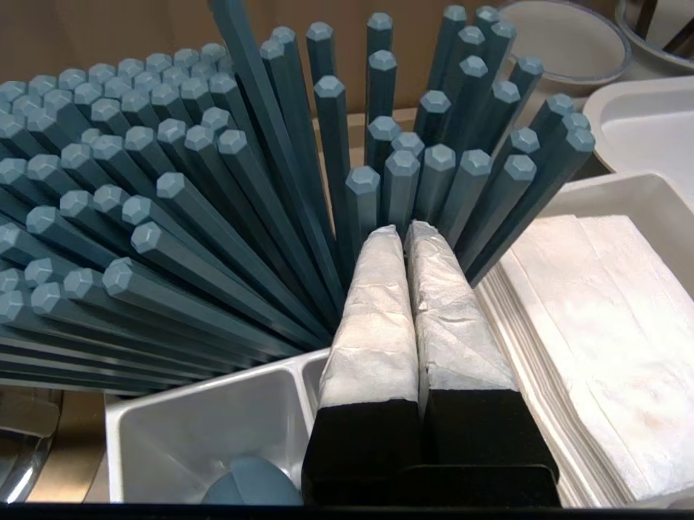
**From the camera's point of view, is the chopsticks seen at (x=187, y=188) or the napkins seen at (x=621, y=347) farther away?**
the napkins

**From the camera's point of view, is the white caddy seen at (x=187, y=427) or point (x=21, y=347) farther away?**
the white caddy seen at (x=187, y=427)

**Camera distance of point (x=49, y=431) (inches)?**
about 8.4in

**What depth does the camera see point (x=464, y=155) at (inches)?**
about 4.1in

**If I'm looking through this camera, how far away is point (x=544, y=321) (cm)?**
about 19.8cm

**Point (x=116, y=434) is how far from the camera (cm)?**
about 16.2cm

